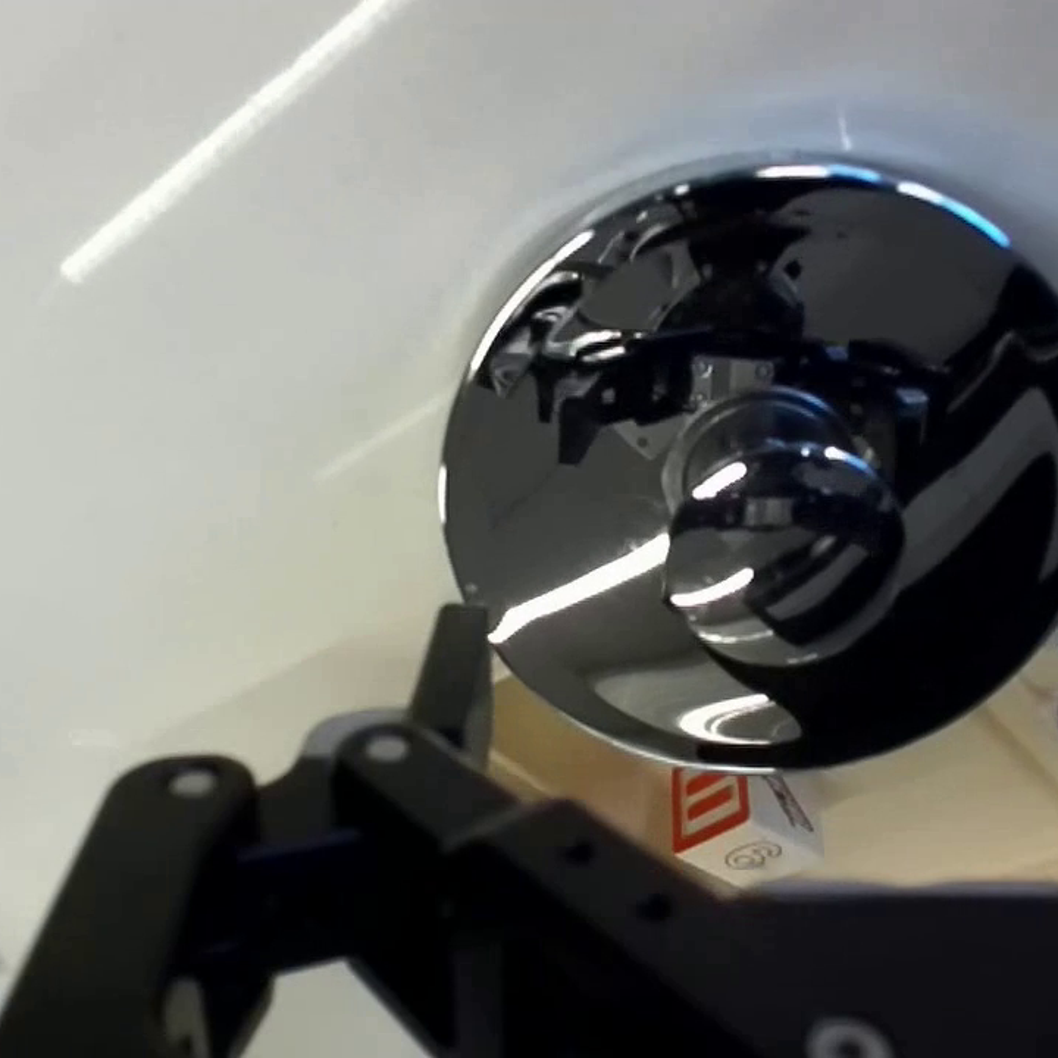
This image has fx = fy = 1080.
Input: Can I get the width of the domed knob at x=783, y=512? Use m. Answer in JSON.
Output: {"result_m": 0.043}
